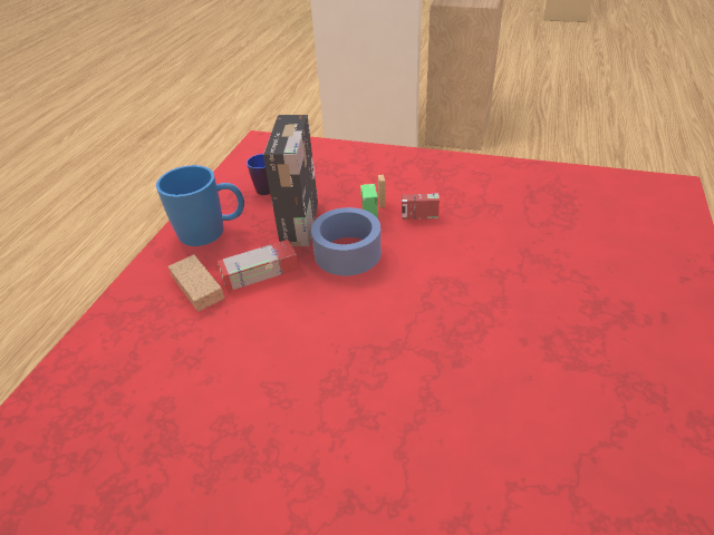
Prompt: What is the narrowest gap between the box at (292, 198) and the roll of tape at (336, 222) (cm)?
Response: 1.2

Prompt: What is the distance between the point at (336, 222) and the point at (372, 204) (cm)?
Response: 6.6

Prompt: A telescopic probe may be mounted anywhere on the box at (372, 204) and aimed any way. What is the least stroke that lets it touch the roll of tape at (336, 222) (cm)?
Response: 2.4

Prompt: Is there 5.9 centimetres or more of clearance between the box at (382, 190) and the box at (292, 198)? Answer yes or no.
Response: Yes

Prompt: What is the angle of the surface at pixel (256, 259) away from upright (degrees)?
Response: 89

